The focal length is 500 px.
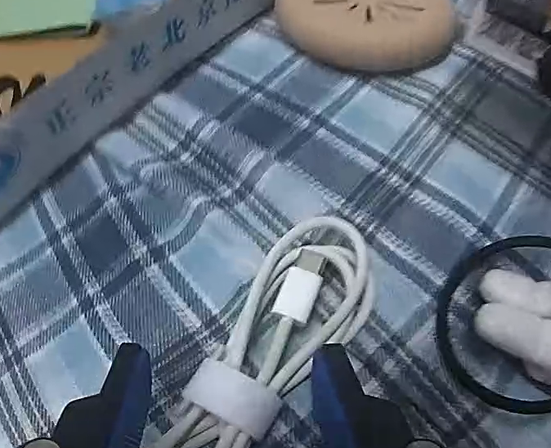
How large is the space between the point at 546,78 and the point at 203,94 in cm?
13.0

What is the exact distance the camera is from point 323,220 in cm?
15.0

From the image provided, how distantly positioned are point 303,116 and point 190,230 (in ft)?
0.21

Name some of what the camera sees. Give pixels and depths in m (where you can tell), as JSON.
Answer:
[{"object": "white plush", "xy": [549, 322], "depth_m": 0.122}, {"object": "cardboard box", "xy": [100, 85], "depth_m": 0.171}, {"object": "white cable", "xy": [271, 355]}]

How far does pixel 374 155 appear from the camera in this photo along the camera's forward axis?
0.18 metres

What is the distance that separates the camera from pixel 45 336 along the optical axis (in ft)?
0.48

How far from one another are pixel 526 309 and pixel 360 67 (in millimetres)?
115

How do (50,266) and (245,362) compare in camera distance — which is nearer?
(245,362)

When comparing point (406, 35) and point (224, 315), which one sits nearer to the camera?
point (224, 315)

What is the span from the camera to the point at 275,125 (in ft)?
0.61

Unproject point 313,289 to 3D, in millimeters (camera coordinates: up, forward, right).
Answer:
(-18, 137, 11)

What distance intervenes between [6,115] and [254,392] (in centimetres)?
11.5

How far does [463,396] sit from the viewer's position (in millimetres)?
129

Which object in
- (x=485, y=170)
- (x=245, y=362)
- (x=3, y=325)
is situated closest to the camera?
(x=245, y=362)

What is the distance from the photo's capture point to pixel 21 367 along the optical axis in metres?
0.14

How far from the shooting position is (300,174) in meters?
0.17

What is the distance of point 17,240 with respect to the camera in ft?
0.55

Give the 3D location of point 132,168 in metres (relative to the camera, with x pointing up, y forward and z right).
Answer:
(0.020, 0.177, -0.052)
